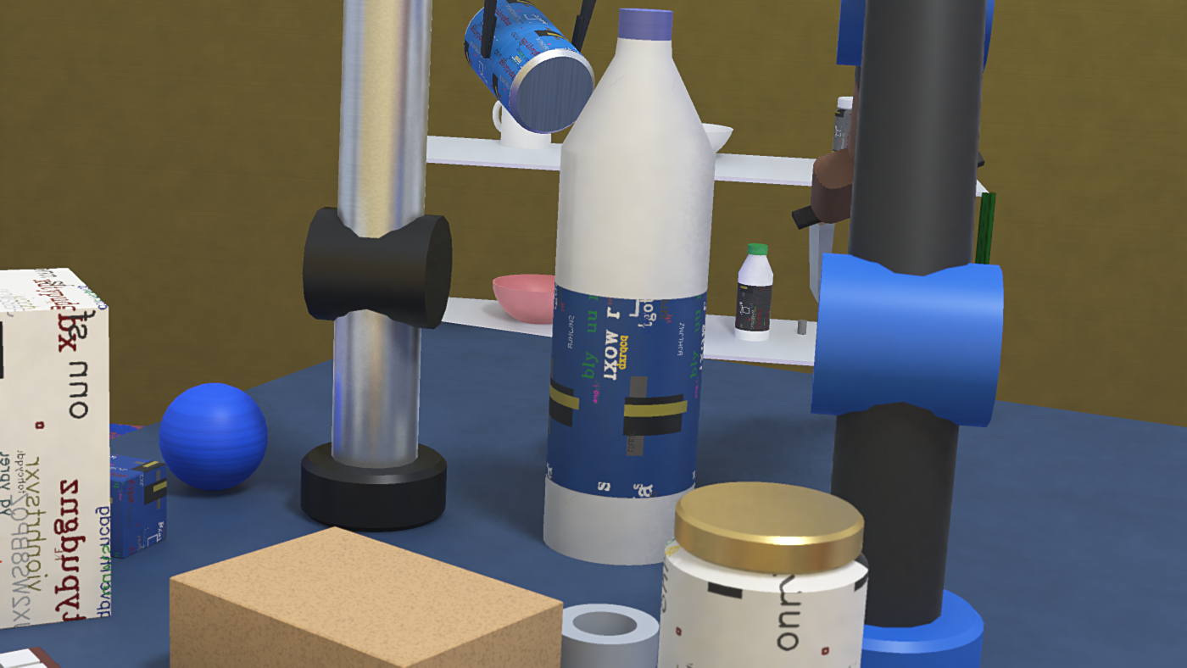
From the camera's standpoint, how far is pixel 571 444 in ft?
3.372

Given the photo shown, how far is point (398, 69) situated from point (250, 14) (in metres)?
2.881

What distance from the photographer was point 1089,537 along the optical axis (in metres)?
1.124

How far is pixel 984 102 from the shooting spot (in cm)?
369.4

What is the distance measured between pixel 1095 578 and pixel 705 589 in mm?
440

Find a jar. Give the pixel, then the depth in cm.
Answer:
(763, 580), 68.2 cm

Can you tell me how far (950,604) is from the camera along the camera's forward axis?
35.24 inches

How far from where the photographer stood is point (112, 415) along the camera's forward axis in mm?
4011

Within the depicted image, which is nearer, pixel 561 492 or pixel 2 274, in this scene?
pixel 2 274

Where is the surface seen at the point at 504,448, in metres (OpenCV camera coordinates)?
(-0.061, 0.080, 1.253)

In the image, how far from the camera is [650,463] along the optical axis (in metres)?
1.021

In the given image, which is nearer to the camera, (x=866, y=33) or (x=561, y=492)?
(x=866, y=33)

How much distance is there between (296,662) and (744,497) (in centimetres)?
21.4

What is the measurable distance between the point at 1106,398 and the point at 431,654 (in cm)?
324.8

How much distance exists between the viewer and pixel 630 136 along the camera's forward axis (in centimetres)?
98.6

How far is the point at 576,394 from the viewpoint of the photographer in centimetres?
102.0

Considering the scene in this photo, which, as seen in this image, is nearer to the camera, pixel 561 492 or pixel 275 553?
pixel 275 553

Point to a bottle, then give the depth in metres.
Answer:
(628,306), 0.999 metres

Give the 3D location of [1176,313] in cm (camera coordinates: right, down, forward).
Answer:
(121.0, -4.3, 374.7)
